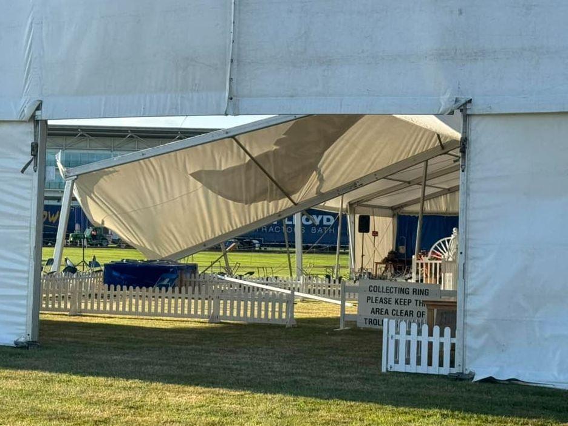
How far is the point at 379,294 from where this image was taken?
12.9 metres

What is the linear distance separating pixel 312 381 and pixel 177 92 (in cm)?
367

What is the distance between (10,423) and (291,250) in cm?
4829

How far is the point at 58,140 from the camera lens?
177 ft

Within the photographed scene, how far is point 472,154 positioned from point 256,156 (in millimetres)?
6115

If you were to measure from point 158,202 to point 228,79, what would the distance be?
7634 mm

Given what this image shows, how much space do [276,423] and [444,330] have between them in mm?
2855

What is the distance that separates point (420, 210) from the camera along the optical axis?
19.6 m

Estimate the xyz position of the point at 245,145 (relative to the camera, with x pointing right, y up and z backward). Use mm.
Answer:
(-648, 1124, -13805)

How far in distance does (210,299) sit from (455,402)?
798 cm

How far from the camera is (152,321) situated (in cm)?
1460

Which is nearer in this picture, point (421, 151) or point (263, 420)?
point (263, 420)

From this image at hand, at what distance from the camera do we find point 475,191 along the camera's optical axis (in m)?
8.64

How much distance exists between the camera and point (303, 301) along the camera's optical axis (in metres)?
19.9

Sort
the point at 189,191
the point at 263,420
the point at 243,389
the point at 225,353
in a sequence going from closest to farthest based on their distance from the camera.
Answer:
1. the point at 263,420
2. the point at 243,389
3. the point at 225,353
4. the point at 189,191

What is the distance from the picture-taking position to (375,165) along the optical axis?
54.3 feet

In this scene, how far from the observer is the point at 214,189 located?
51.9ft

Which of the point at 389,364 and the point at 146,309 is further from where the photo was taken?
the point at 146,309

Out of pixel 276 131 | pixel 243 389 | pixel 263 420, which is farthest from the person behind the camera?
pixel 276 131

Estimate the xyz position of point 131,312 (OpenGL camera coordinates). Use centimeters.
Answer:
(-278, -180, -1507)

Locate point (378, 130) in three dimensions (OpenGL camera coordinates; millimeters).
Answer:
(1683, 1466, -14797)

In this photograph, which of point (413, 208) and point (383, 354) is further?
point (413, 208)

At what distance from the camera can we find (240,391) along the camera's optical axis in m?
7.64
